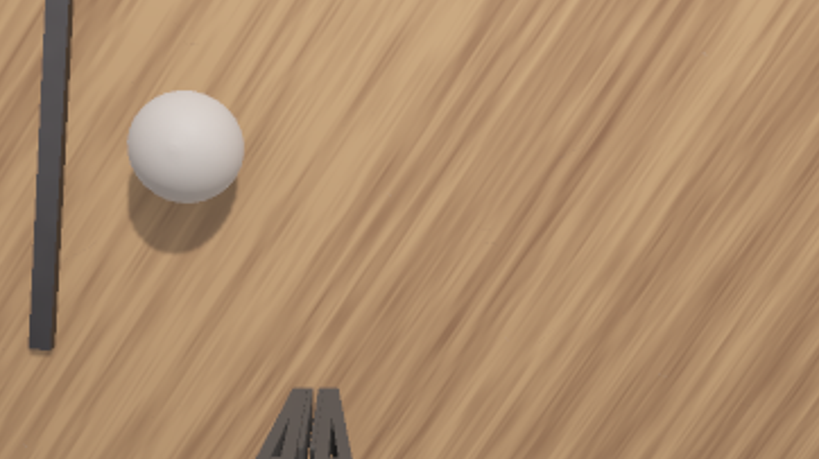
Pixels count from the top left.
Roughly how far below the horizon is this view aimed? 79°.
